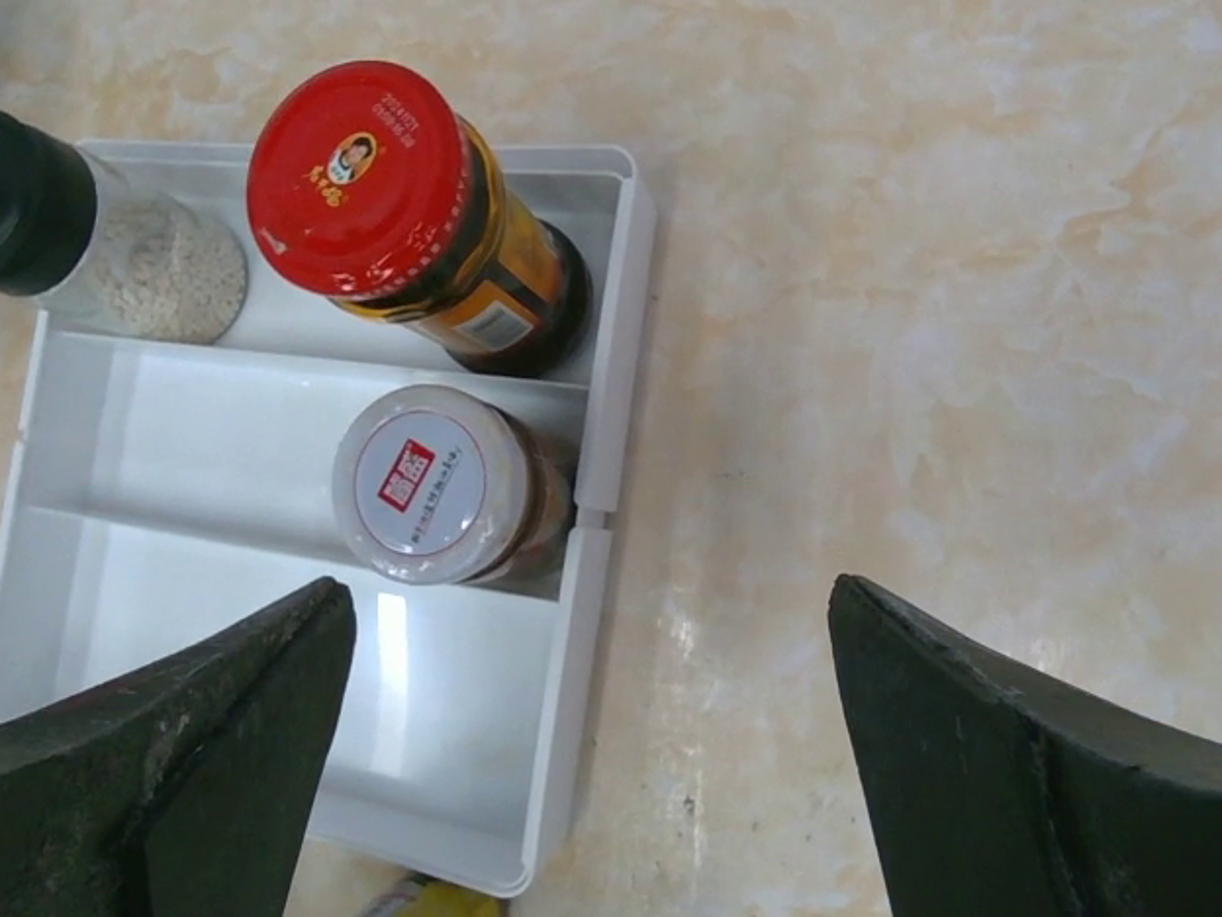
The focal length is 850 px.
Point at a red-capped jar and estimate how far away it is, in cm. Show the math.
Pixel: (390, 224)
Edges: (344, 308), (495, 157)
Size in the image = sqrt((495 - 344)^2 + (308 - 157)^2) = 214 px
Actual size: about 6.1 cm
Depth = focal length * actual size / size in the image = 850 * 6.1 / 214 = 24.2 cm
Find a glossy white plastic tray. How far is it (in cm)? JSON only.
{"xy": [165, 514], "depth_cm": 39.8}
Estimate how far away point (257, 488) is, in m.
0.39
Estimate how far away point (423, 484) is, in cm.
25.7
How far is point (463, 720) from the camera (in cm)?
35.2
